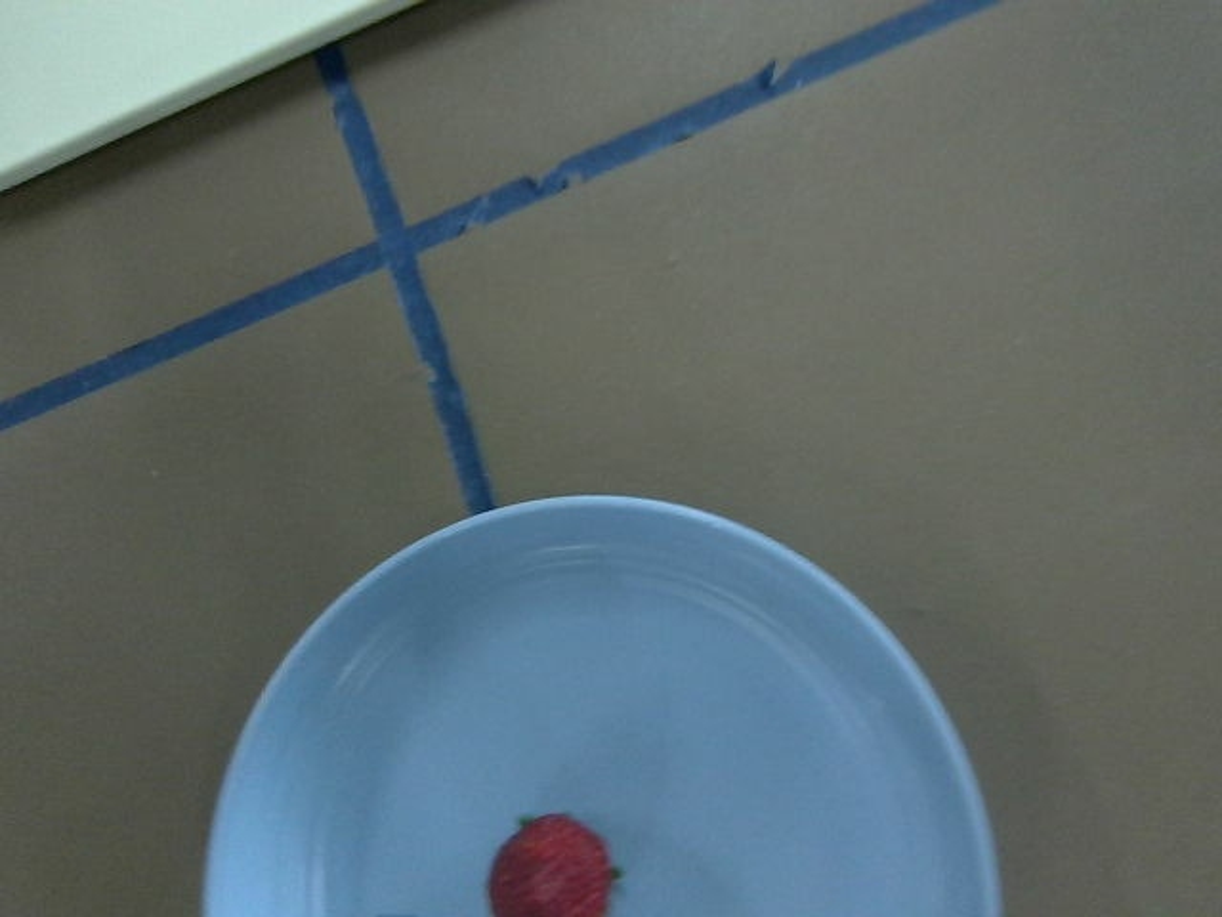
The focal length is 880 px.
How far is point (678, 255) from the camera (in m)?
0.27
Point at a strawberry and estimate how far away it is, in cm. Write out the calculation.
Location: (554, 870)
Endpoints: (493, 865), (610, 865)
Apparent size = 610 - 493 = 117 px
True size ~ 3.2 cm
Distance = focal length * true size / apparent size = 880 * 3.2 / 117 = 24.1 cm
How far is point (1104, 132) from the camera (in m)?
0.26
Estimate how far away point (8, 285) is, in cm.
30.4
